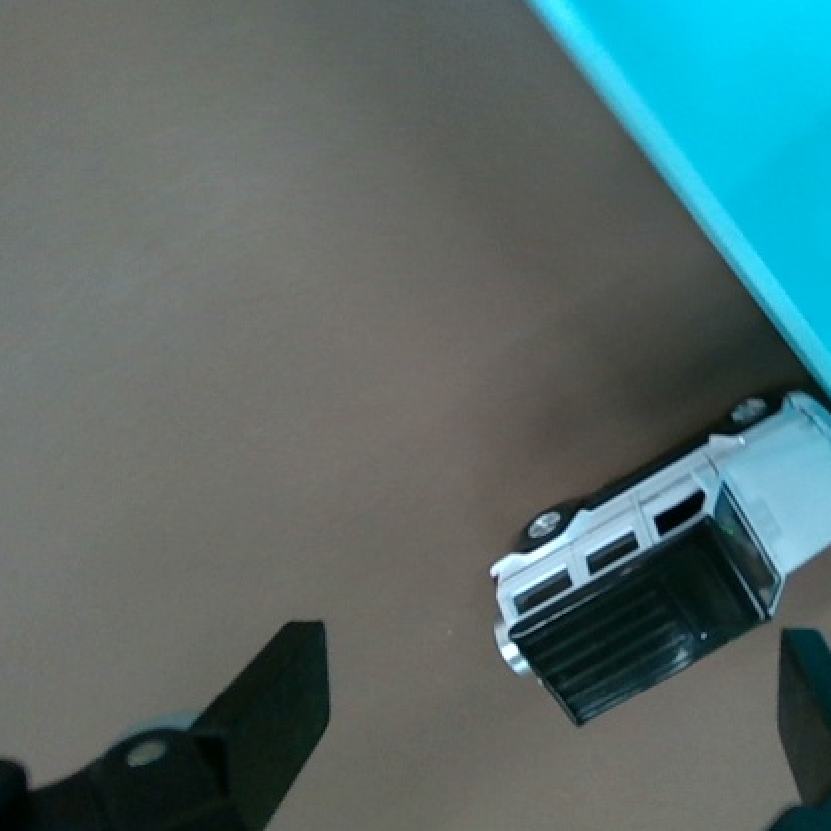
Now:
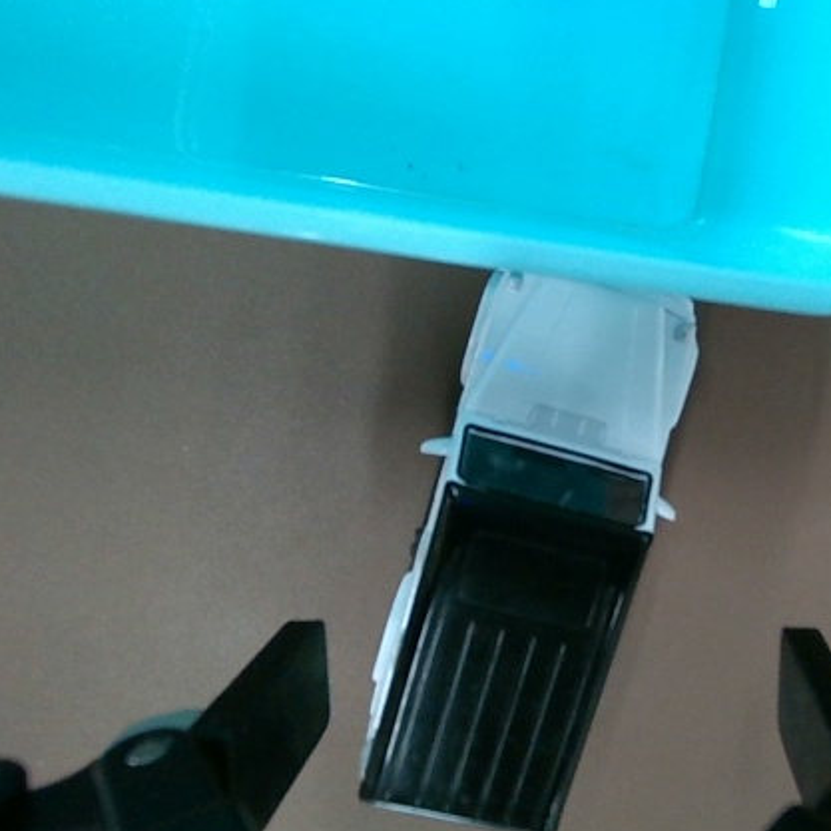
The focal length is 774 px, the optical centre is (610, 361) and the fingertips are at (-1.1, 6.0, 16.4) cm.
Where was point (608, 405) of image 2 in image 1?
[786, 520]
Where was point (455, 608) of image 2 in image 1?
[652, 577]
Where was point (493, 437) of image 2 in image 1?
[731, 501]
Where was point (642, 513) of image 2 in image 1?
[770, 600]
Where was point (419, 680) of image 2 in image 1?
[601, 598]
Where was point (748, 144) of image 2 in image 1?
out of view
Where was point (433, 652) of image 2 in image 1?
[620, 590]
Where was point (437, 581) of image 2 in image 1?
[660, 557]
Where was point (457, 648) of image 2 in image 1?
[633, 597]
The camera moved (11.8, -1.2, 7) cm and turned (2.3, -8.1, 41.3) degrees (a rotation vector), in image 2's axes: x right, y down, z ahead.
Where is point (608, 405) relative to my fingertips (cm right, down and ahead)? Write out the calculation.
Same point in image 1: (786, 520)
Lens distortion: small
Corrected for the turn = (786, 520) rotated by (-2.3, 8.1, -41.3) degrees = (975, 354)
Parallax in x = 975 - 608 = 367 px
Pixels from centre = 975 - 610 = 365 px
Depth = (focal length * move right - pixels from centre * move ahead) / parallax = (774 * 11.8 - 365 * 7) / 367 = (9133.2 - 2555) / 367 = 6578.2 / 367 = 17.9 cm
Right of the camera = (x - centre x) * depth / focal length = (608 - 610) * 17.9 / 774 = 0.0 cm
Down from the camera = (y - centre y) * depth / focal length = (405 - 361) * 17.9 / 774 = 1.0 cm
Offset = (right, down, depth) - fingertips = (0.0, 1.0, 17.9) - (-1.1, 6.0, 16.4) = (1.1, -5.0, 1.5) cm
Between the fingers? no
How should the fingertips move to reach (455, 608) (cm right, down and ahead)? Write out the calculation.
Same point in image 1: (652, 577)
Lens distortion: small
Corrected for the turn = (652, 577) rotated by (-2.3, 8.1, -41.3) degrees = (905, 491)
Parallax in x = 905 - 455 = 450 px
Pixels from centre = 905 - 610 = 295 px
Depth = (focal length * move right - pixels from centre * move ahead) / parallax = (774 * 11.8 - 295 * 7) / 450 = (9133.2 - 2065) / 450 = 7068.2 / 450 = 15.7 cm
Right of the camera = (x - centre x) * depth / focal length = (455 - 610) * 15.7 / 774 = -3.1 cm
Down from the camera = (y - centre y) * depth / focal length = (608 - 361) * 15.7 / 774 = 5.0 cm
Offset = (right, down, depth) - fingertips = (-3.1, 5.0, 15.7) - (-1.1, 6.0, 16.4) = (-2.0, -1.0, -0.7) cm
Between the fingers? maybe
